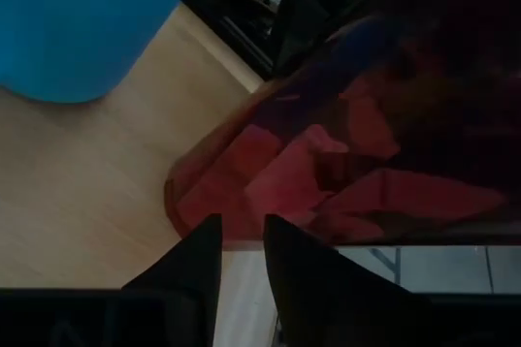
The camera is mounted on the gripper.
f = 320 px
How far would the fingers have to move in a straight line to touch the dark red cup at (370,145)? 48 mm
